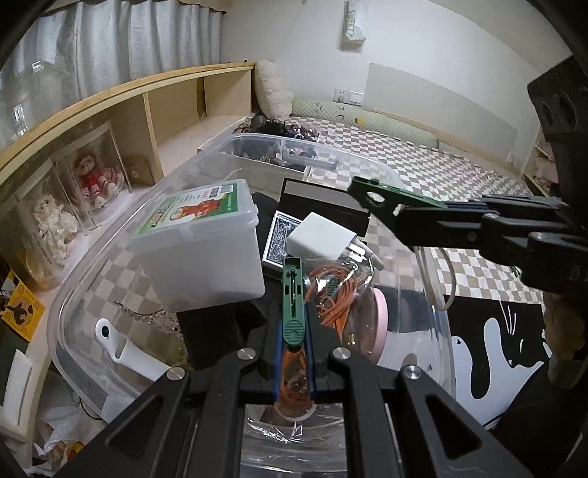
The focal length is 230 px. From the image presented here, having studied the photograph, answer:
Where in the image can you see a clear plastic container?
(66,305)

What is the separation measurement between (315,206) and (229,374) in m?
0.226

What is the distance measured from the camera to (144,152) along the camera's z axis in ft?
1.388

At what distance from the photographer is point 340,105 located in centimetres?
109.5

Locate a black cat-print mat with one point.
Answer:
[499, 342]

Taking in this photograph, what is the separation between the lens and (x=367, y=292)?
18.6 centimetres

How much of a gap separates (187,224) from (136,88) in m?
0.427

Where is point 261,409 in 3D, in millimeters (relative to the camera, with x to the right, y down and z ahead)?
(-23, 121, 129)

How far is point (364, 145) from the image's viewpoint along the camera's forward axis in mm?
923

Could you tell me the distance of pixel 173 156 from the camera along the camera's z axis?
2.047 feet

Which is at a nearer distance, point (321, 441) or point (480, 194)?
point (321, 441)

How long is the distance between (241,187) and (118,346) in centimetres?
16.9

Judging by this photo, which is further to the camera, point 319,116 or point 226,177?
point 319,116

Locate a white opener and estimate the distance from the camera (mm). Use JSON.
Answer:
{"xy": [122, 350], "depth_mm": 132}

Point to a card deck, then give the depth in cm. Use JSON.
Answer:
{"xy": [279, 238], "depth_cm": 23.2}

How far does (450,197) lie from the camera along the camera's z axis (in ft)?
2.228

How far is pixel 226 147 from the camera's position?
0.989 feet

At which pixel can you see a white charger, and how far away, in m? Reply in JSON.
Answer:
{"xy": [324, 238], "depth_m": 0.199}

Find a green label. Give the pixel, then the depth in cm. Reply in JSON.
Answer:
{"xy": [204, 208], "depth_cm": 14.3}

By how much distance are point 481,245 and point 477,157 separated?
1.606 meters

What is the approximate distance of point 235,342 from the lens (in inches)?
6.30

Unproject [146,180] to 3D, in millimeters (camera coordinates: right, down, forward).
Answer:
(-372, -152, 479)

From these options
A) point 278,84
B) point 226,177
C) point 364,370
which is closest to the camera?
point 364,370
